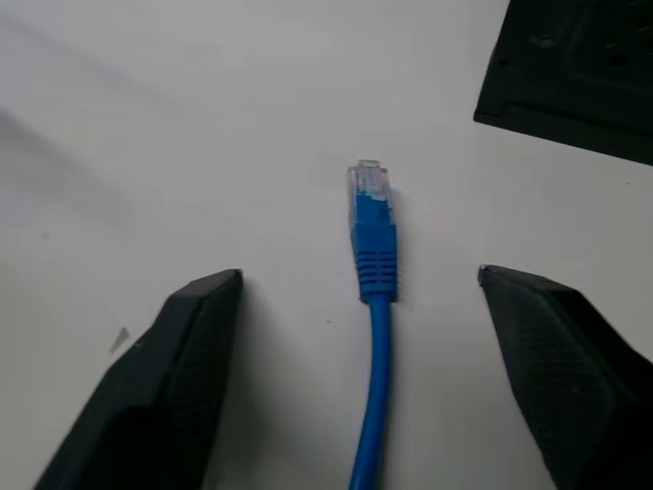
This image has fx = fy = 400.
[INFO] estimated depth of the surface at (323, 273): 111 millimetres.
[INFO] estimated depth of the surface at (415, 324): 102 millimetres.
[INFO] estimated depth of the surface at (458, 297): 106 millimetres.
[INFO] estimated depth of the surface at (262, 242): 117 millimetres.
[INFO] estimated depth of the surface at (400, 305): 105 millimetres.
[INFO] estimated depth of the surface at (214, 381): 78 millimetres.
